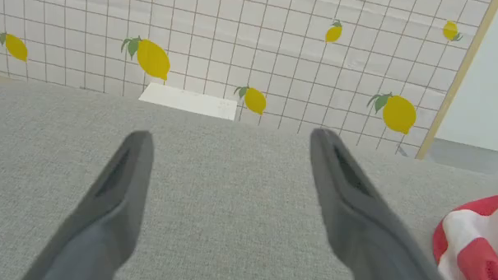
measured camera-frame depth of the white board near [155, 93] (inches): 37.4
